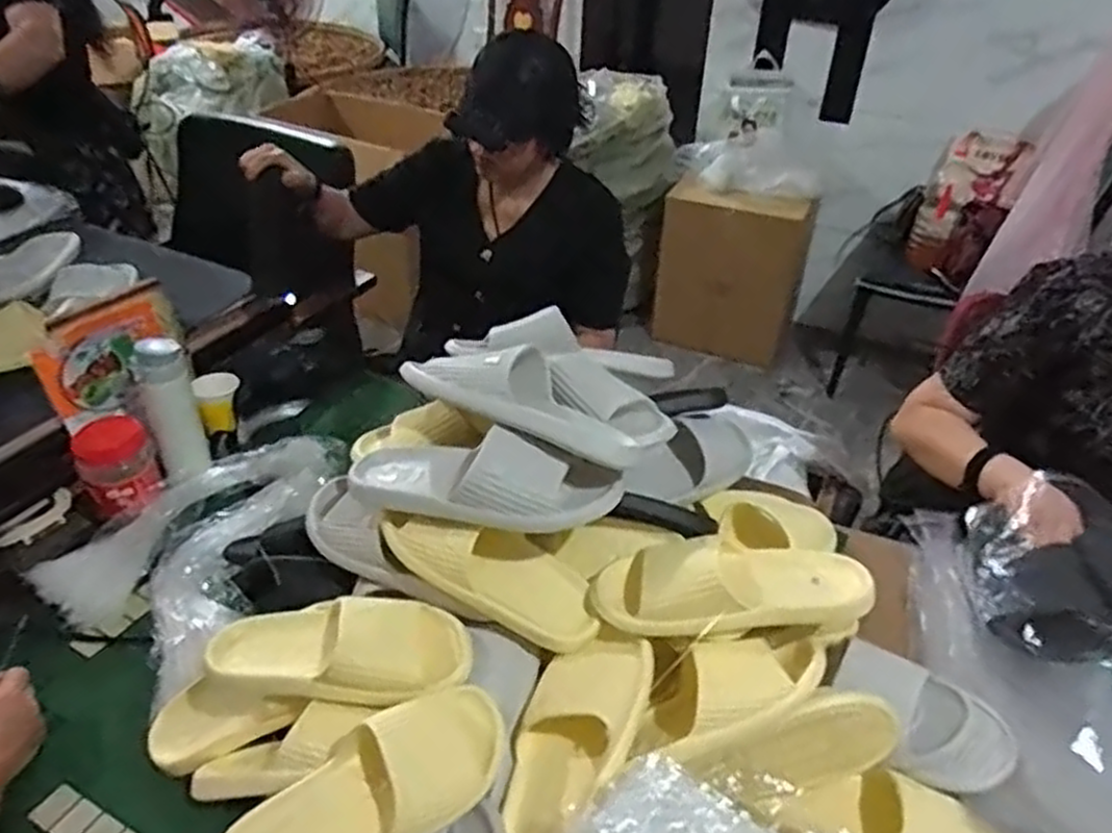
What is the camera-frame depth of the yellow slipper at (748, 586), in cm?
76.1
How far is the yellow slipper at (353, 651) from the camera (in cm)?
75.6
